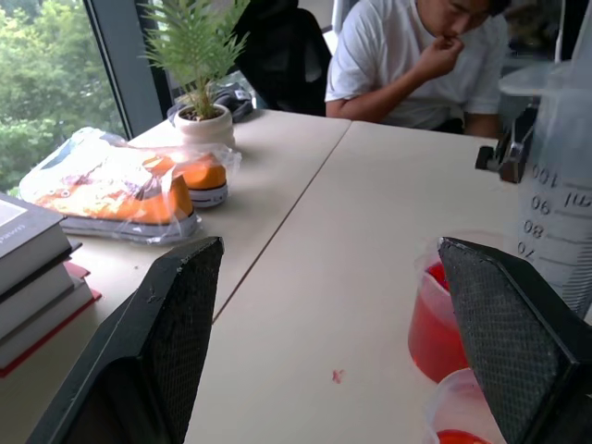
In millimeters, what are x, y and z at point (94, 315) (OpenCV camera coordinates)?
(-193, 89, 346)

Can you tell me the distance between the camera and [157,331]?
62mm

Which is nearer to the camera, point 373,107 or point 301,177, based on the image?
point 301,177

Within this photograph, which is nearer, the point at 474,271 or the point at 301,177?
the point at 474,271

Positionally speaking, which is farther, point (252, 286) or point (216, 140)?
point (216, 140)

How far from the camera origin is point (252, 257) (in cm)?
42.3

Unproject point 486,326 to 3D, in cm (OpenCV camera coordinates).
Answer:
(4.1, 2.3, 7.9)

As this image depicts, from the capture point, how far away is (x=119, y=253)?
0.429 m

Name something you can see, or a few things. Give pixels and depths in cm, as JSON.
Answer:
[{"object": "person", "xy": [416, 55], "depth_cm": 93.2}]

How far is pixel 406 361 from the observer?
1.024ft

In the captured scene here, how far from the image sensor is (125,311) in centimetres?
6.5

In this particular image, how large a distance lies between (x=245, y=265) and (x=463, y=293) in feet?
1.111

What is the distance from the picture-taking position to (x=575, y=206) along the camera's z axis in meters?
0.185

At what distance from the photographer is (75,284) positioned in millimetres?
341

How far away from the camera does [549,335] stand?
0.060 metres

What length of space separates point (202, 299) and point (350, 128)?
70.1 centimetres

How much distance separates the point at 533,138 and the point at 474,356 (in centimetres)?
14.1

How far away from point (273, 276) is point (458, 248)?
31.5cm
